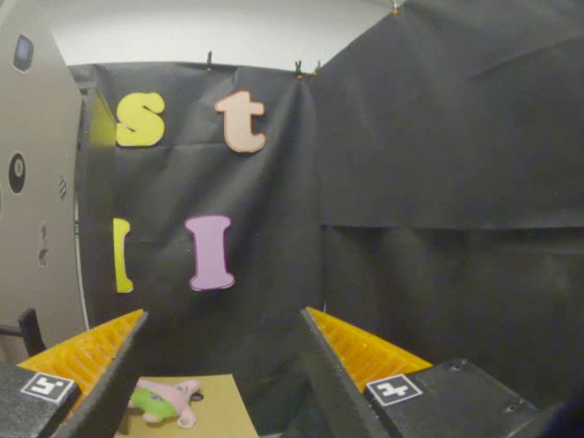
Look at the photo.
depth to the surface at column 126, row 201 (millimeters): 929
Distance (the surface at column 406, row 319, the surface at column 267, row 226) (millimeters): 640
the surface at column 406, row 319 depth from viewpoint (millimeters): 756
the surface at column 301, row 29 range from camera (millimeters): 1233
the surface at column 272, row 365 farther than the surface at column 360, row 204 by (millimeters): 208
farther from lens, the surface at column 267, row 226 or the surface at column 56, row 100: surface at column 267, row 226
distance the surface at column 56, row 100 to the surface at column 126, row 201 (millimeters): 687
